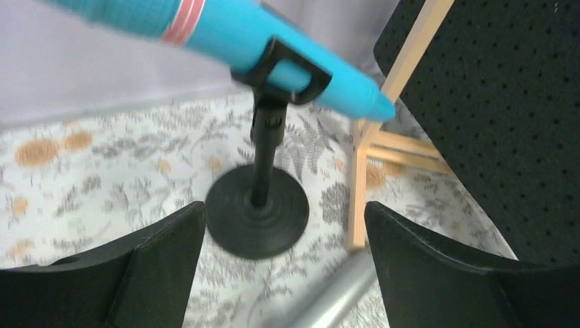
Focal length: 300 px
Query: Advance the TCP 10 cm along its approach direction: would it remain short of the stand located at (256, 201)? Answer yes or no.
Result: no
Query: Do we move right or left to line up with the stand located at (256, 201)?
Result: left
